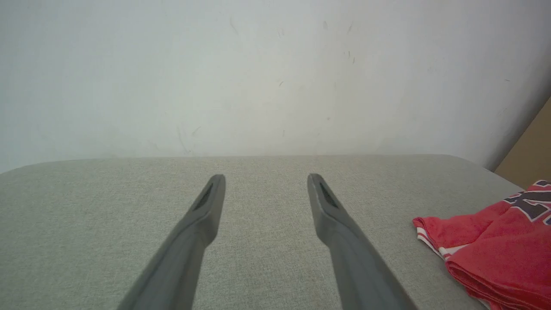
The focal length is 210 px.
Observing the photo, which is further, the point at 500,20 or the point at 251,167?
the point at 500,20

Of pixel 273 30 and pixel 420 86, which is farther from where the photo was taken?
pixel 420 86

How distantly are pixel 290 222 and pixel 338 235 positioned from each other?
0.201 m

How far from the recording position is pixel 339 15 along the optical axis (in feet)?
1.540

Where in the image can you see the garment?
[495,250]

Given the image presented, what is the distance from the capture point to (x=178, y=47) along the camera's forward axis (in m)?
0.422

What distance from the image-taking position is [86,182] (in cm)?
30.3

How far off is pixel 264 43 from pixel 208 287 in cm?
44.7

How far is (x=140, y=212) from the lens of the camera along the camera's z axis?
0.256m

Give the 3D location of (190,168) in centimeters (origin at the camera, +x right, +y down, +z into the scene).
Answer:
(-14.1, 3.4, 36.1)

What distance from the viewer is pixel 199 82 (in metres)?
0.466

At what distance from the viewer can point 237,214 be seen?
10.50 inches

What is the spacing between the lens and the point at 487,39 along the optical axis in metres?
0.602

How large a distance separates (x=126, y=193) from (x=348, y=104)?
1.777 feet

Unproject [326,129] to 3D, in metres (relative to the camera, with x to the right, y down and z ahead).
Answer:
(0.151, -0.056, 0.612)

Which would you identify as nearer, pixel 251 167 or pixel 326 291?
pixel 326 291

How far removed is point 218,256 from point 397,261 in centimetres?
19.3

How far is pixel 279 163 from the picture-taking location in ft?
1.297
